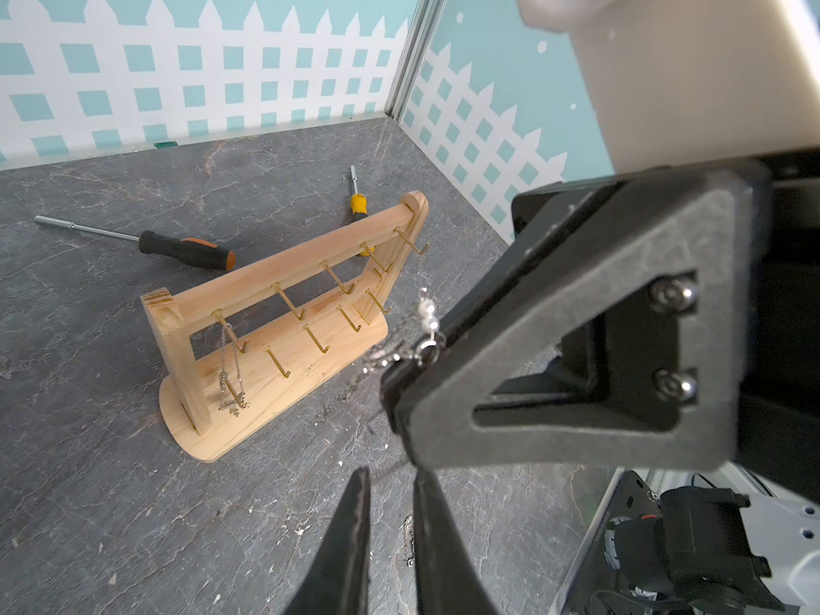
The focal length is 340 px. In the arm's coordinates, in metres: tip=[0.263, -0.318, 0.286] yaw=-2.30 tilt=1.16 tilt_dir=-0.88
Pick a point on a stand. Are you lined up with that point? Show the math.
Stand: at (300, 263)
Going straight down, the gripper lands at: (391, 492)
Error right in the image ≈ -0.038 m
Error up in the image ≈ 0.147 m
Image right, in the arm's axes = (cos(yaw), sin(yaw)) = (cos(-2.30), sin(-2.30)) = (-0.666, -0.746)
Image up, in the arm's axes = (-sin(yaw), cos(yaw)) = (0.746, -0.666)
Move = error right × image right + error up × image up = -0.038 × (-0.666, -0.746) + 0.147 × (0.746, -0.666) = (0.135, -0.070) m
New position = tip + move = (0.263, -0.318) + (0.135, -0.070) = (0.398, -0.388) m
Distance to move = √(0.135² + (-0.070)²) = 0.152 m
Lined up (within 0.02 m)? 0.152 ≥ 0.02, so no
